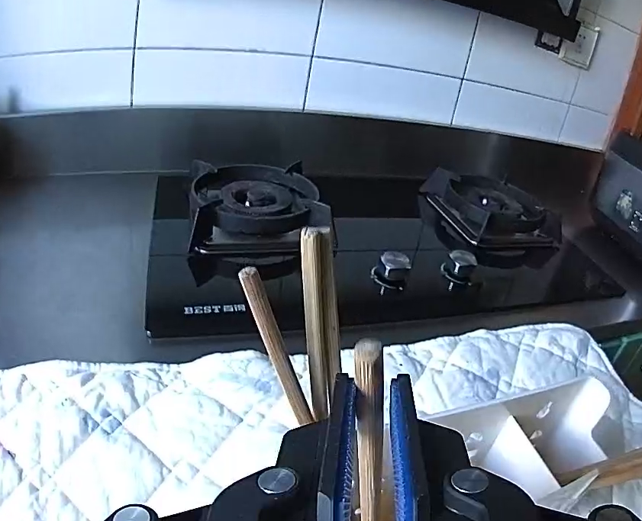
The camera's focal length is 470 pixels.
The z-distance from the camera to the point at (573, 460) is 270 millimetres.
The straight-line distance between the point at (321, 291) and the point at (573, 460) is 231 millimetres.
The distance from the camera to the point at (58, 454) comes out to 316 millimetres.
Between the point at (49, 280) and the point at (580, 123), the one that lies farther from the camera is the point at (580, 123).
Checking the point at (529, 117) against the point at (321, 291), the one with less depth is the point at (321, 291).
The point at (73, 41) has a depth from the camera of 696 millimetres.
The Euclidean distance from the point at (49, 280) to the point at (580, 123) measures 1208 millimetres.
